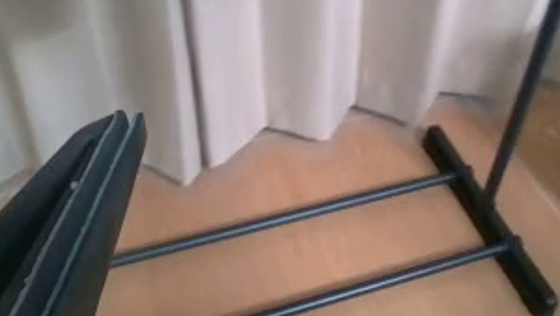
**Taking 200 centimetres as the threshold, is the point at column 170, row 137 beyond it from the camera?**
no

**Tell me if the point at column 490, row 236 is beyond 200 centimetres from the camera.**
no

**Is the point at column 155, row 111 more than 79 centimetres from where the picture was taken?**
yes

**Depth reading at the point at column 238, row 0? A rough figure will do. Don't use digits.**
ninety-four centimetres

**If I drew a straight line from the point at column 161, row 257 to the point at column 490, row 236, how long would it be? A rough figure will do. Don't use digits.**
fifty-five centimetres

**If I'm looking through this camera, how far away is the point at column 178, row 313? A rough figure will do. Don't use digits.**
ninety-four centimetres

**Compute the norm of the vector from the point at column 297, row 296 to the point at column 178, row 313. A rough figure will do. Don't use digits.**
nineteen centimetres

